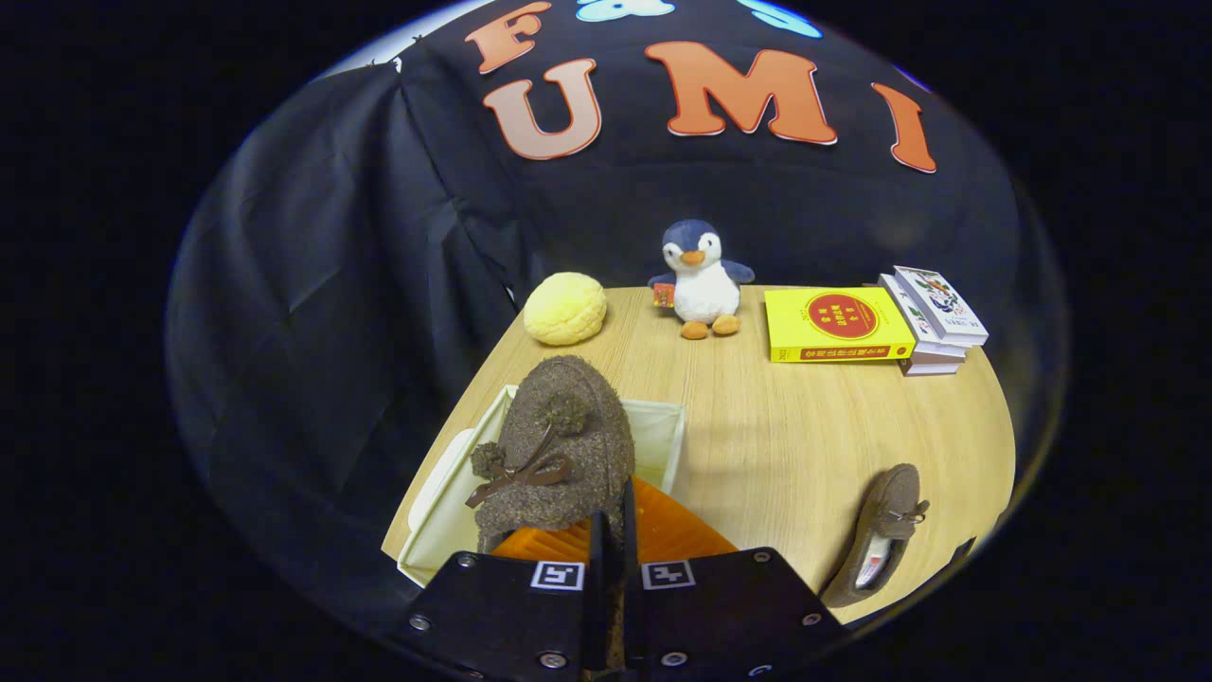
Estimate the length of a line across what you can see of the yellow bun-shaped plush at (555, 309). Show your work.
Actual span ≈ 15.2 cm
Edge pixels: (524, 309), (606, 309)
Span in the image = 606 - 524 = 82 px
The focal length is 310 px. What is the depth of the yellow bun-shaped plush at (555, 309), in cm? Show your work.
Distance = focal length * actual span / span in the image = 310 * 15.2 / 82 = 57.5 cm
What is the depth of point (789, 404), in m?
0.40
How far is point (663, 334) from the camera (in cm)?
57.1
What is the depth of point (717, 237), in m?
0.47
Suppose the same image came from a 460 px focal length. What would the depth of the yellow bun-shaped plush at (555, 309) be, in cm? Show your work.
Distance = focal length * actual span / span in the image = 460 * 15.2 / 82 = 85.3 cm
